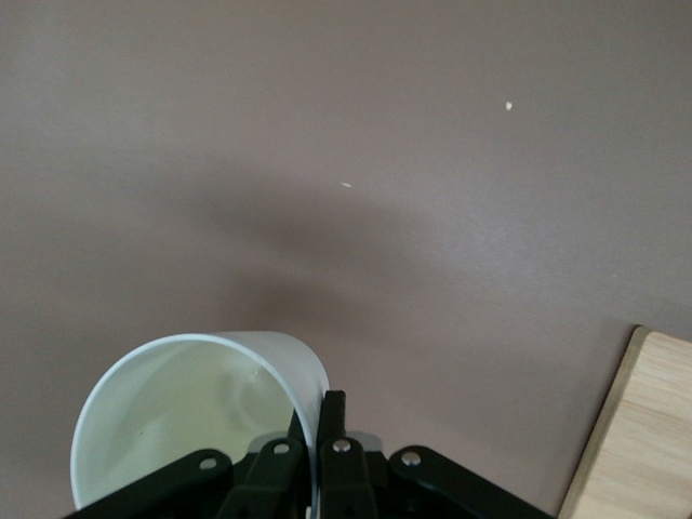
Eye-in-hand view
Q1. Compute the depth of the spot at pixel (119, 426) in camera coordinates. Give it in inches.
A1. 6

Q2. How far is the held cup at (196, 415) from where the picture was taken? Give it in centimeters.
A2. 18

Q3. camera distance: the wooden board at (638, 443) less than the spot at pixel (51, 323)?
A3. Yes.

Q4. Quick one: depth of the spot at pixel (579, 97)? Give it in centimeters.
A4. 28

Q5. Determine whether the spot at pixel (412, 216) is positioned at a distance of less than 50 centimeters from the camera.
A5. Yes.

